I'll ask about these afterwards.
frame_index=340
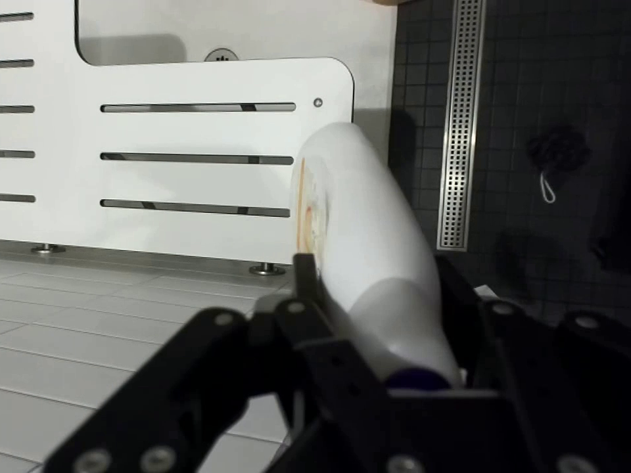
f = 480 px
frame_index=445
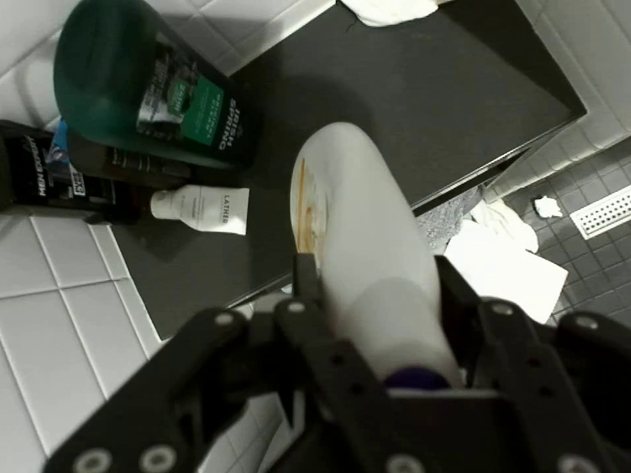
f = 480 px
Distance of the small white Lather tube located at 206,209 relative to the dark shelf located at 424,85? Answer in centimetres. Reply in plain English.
The vector from the dark shelf located at 424,85 to the small white Lather tube located at 206,209 has a length of 24.2 centimetres.
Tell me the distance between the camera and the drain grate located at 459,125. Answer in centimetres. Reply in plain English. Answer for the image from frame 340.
The drain grate located at 459,125 lies at roughly 123.2 centimetres from the camera.
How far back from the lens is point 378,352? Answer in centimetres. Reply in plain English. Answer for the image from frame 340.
In camera coordinates, point 378,352 has a depth of 12.3 centimetres.
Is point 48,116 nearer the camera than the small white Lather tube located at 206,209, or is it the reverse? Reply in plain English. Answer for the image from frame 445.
From the camera's viewpoint, the closer of point 48,116 and the small white Lather tube located at 206,209 is point 48,116.
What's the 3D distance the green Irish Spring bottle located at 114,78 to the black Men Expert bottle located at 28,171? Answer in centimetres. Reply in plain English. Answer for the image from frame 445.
A string stretched from the green Irish Spring bottle located at 114,78 to the black Men Expert bottle located at 28,171 would measure 16.6 centimetres.
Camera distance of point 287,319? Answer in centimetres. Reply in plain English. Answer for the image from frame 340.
Point 287,319 is at a depth of 12.1 centimetres.
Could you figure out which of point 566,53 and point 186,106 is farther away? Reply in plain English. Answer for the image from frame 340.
Between point 566,53 and point 186,106, the more distant from the lens is point 566,53.
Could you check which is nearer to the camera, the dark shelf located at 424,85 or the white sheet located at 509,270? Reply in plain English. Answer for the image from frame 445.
In the depth comparison of the dark shelf located at 424,85 and the white sheet located at 509,270, the closer one is the dark shelf.
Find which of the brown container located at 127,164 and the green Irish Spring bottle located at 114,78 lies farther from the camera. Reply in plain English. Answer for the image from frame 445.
Of the brown container located at 127,164 and the green Irish Spring bottle located at 114,78, the camera is farther from the brown container.
